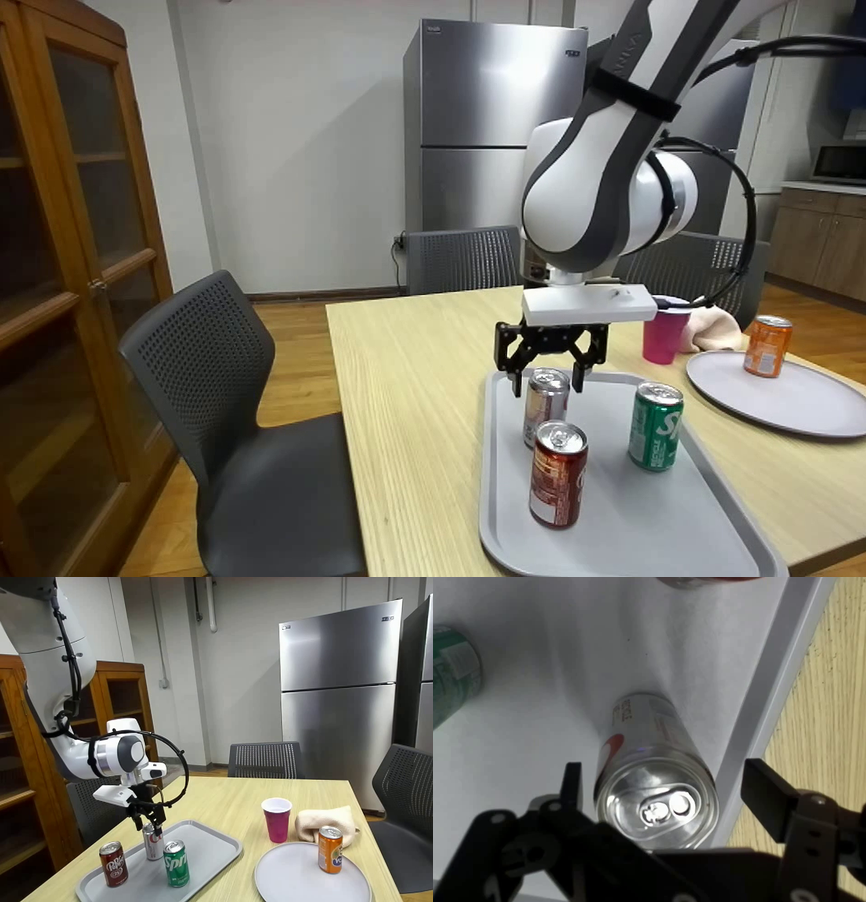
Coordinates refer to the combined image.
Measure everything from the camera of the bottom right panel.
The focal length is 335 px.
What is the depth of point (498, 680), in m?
0.234
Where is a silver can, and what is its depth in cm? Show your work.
Position in the image: (657, 774)
Opposite edges: (598, 774), (708, 767)
Span in pixels = sqrt((708 - 598)^2 + (774 - 767)^2) = 110 px
Physical span ≈ 4.8 cm
Depth = focal length * physical span / span in pixels = 335 * 4.8 / 110 = 14.6 cm
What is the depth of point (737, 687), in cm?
23.2
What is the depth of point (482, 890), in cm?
8.0
